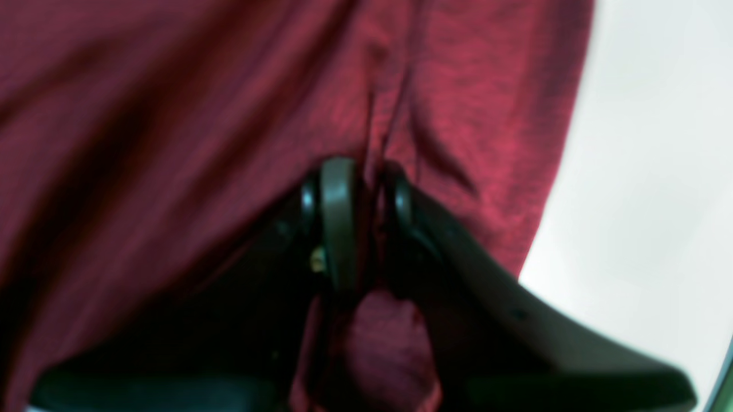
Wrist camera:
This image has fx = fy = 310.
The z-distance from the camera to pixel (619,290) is 14.0 centimeters.
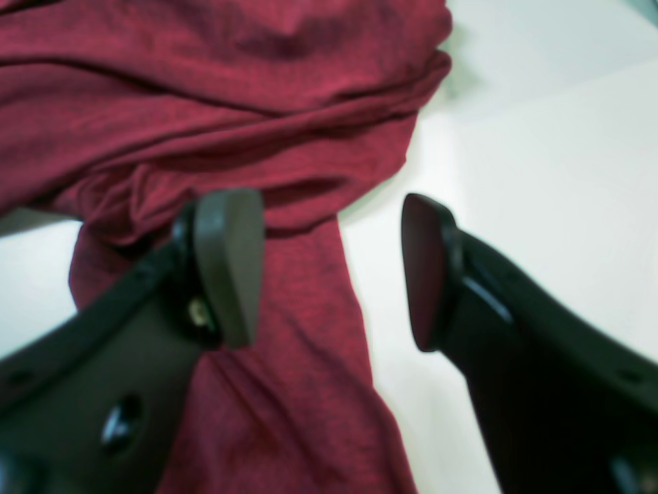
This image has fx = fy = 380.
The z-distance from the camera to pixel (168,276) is 8.0 centimeters.
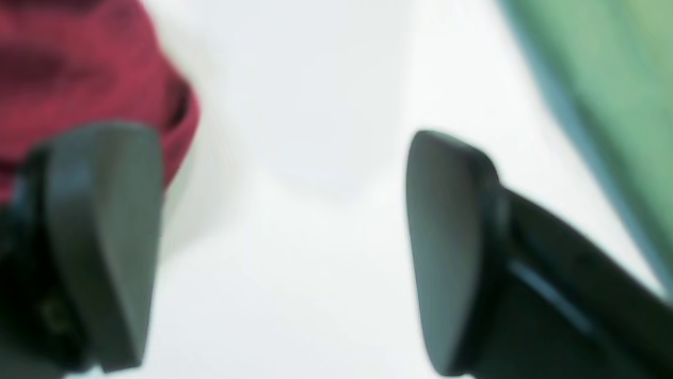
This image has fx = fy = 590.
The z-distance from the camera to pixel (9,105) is 24.5 centimeters.
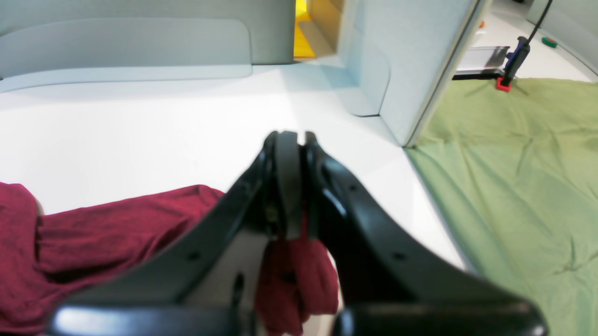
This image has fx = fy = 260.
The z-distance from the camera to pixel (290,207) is 9.8 centimeters.
